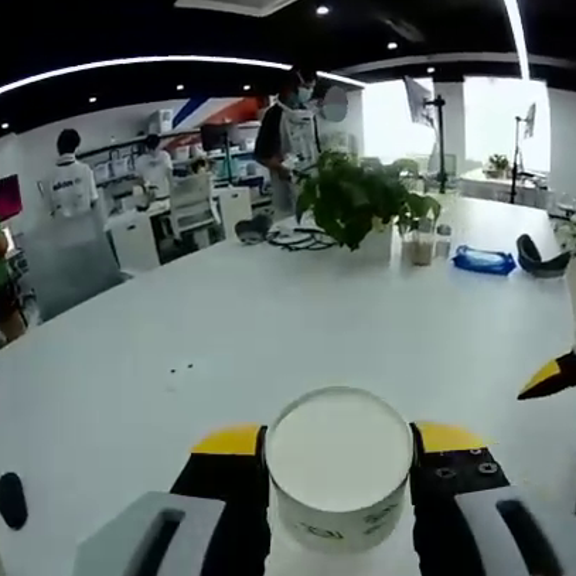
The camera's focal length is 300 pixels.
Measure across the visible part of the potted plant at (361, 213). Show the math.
Real span ~ 25.4 cm
Opposite edges: (342, 245), (391, 165)
Span in the image = sqrt((391 - 342)**2 + (245 - 165)**2) = 94 px
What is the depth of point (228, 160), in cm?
374.4
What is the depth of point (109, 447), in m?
0.288
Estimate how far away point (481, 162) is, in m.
4.584
